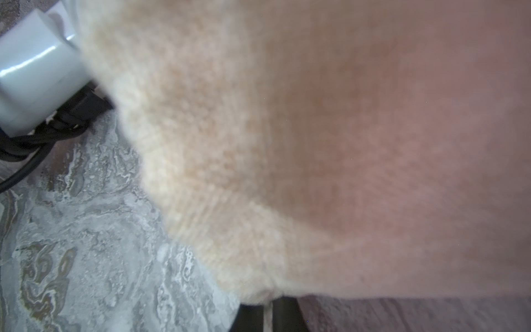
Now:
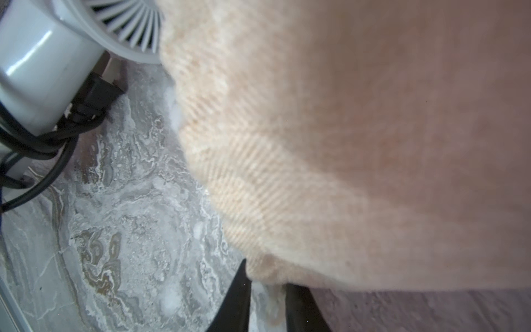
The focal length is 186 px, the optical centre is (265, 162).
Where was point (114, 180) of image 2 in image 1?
[83, 191]
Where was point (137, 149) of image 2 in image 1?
[114, 163]
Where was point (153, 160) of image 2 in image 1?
[128, 176]
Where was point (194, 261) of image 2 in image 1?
[152, 286]
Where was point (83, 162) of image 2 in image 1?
[52, 168]
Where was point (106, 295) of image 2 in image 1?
[42, 320]
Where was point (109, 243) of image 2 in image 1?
[61, 258]
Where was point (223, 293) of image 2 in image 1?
[178, 324]
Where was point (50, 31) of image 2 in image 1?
[53, 47]
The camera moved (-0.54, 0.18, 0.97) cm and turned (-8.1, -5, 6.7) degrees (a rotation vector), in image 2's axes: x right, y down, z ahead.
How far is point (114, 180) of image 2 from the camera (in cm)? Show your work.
Match in image 1: (83, 191)
Lens distortion: small
Corrected for the turn = (83, 191) rotated by (8.1, 5, -6.7) degrees = (118, 182)
Shift in x = 118 − 114 = 4 px, too small to triangulate
Depth by eye ≈ 13.5 cm
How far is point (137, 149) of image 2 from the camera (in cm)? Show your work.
Match in image 1: (114, 163)
Lens distortion: small
Corrected for the turn = (114, 163) rotated by (8.1, 5, -6.7) degrees = (138, 153)
Shift in y = 153 − 149 = 4 px, too small to triangulate
Depth by eye ≈ 12.9 cm
